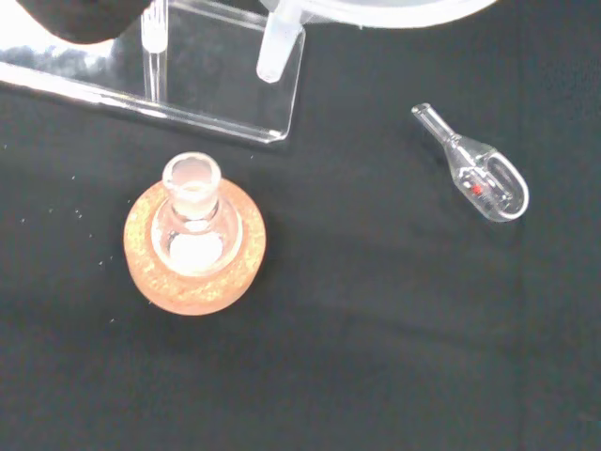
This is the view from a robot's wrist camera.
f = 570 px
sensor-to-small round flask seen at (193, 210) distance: 28.7 cm
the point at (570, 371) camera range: 37.9 cm
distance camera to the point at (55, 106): 36.6 cm
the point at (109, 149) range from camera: 36.4 cm
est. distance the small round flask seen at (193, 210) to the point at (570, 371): 26.8 cm
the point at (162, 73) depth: 39.1 cm
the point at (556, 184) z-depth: 43.1 cm
